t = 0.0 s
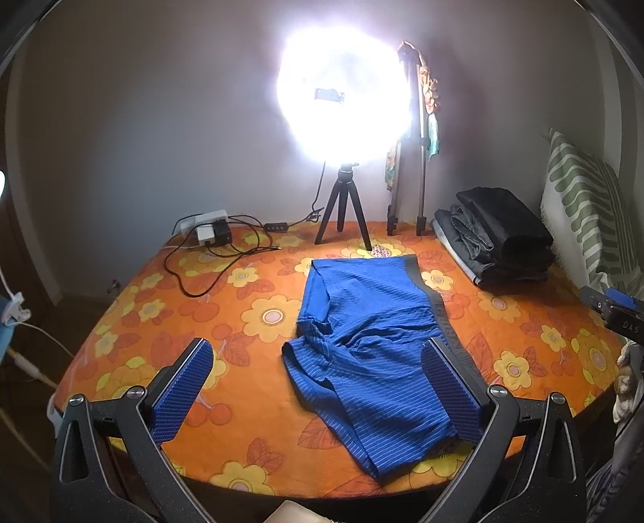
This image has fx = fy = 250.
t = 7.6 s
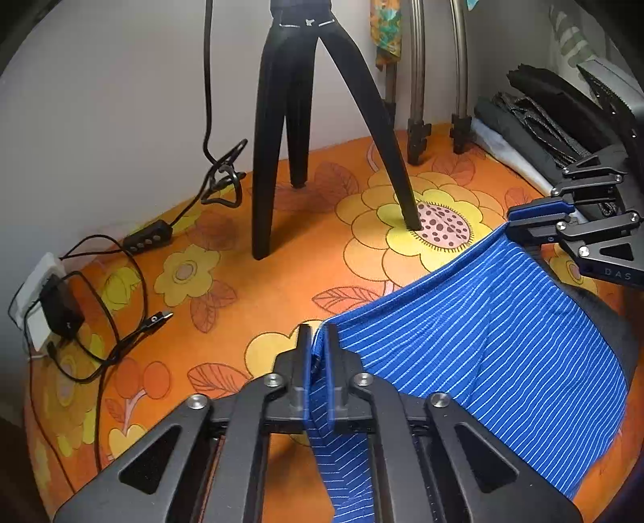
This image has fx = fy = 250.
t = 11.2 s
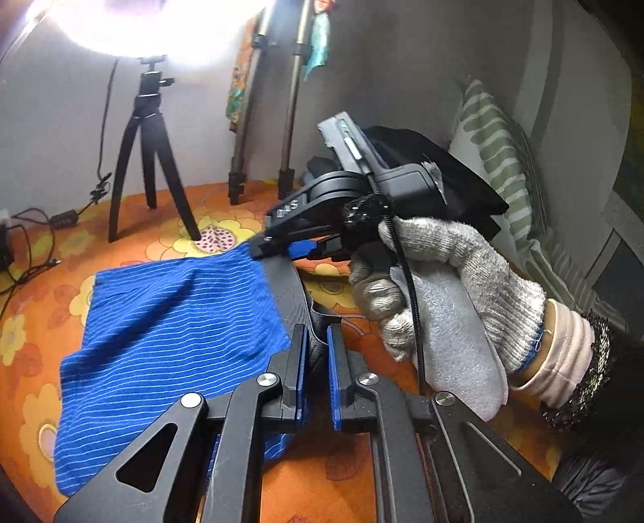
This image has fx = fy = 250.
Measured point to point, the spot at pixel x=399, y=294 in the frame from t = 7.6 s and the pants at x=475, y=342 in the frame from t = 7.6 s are 52 mm apart.
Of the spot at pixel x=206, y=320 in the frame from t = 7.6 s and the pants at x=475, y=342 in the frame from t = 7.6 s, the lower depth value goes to the pants at x=475, y=342 in the frame from t = 7.6 s.
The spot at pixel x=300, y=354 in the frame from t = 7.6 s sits 96 mm from the camera.
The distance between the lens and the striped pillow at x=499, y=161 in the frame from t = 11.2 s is 426 mm.
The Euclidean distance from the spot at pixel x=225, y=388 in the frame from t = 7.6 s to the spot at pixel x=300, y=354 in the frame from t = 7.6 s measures 61 mm.
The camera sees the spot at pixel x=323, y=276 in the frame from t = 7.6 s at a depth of 159 mm.
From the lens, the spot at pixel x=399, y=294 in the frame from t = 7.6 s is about 133 mm away.
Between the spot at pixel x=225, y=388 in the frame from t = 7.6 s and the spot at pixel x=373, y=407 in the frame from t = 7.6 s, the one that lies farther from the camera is the spot at pixel x=225, y=388 in the frame from t = 7.6 s.
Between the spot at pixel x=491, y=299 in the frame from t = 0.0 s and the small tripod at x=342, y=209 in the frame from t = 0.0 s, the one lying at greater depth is the small tripod at x=342, y=209 in the frame from t = 0.0 s.
